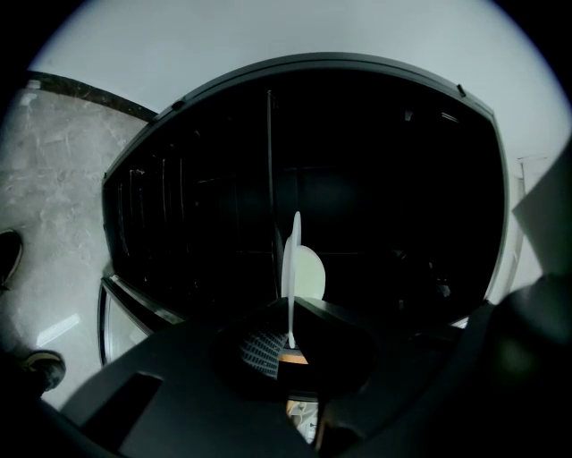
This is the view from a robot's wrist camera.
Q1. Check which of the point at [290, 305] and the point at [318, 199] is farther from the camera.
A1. point at [318, 199]

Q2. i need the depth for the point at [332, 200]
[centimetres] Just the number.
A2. 35.6

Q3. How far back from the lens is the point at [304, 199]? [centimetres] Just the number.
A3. 36.5

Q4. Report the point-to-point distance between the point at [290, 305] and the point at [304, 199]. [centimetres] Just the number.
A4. 30.6

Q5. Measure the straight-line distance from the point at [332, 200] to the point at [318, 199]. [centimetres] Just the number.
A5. 4.0

